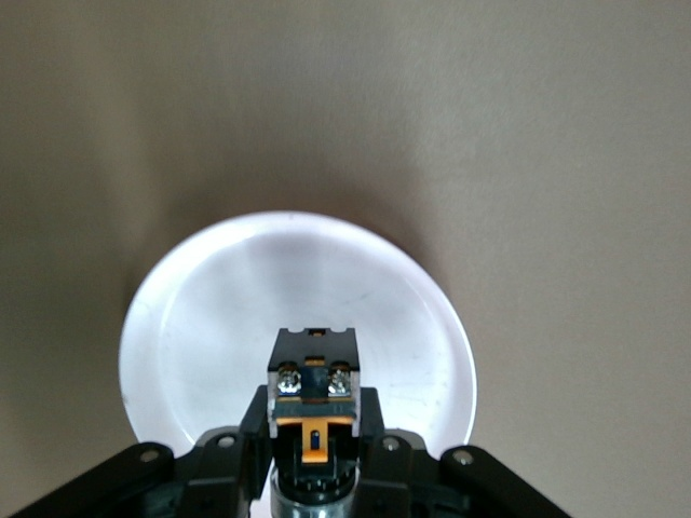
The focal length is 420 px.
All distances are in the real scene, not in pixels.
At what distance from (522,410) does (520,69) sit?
174mm

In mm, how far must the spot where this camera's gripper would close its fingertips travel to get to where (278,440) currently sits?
33

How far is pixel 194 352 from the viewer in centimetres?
23.1

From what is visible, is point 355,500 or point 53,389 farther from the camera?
point 53,389

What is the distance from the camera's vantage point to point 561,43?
0.612 ft

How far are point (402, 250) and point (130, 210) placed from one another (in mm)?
145

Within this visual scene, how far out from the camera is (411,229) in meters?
0.210

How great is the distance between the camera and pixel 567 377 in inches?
8.66

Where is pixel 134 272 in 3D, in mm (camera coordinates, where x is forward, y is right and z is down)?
(228, -117, 6)

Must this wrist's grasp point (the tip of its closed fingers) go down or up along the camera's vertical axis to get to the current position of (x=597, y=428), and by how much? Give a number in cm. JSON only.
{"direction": "down", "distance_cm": 3.2}

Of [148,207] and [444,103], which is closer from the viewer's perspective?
[444,103]

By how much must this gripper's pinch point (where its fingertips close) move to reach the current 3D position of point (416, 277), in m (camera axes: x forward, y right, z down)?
(0.038, 0.044, -0.052)

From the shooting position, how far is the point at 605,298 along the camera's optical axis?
0.209 metres

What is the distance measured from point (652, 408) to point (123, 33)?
0.331 metres

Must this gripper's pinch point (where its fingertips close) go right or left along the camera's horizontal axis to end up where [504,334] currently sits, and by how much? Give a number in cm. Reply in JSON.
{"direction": "right", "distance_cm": 9.3}

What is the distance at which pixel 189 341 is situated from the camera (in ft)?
0.753

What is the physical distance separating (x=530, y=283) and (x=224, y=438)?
0.532 ft

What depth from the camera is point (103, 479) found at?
101mm

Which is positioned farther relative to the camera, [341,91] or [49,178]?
[49,178]

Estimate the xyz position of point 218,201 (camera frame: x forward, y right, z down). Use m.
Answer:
(0.215, -0.067, -0.031)

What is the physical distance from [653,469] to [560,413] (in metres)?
0.061

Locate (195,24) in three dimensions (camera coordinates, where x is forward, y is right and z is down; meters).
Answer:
(0.198, -0.073, -0.113)

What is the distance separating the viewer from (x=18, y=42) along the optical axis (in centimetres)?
20.7

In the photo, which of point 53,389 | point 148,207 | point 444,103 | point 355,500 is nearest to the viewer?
point 355,500

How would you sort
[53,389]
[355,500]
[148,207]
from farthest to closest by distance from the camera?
1. [53,389]
2. [148,207]
3. [355,500]

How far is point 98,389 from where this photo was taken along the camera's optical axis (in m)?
0.246

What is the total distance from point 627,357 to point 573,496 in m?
0.088
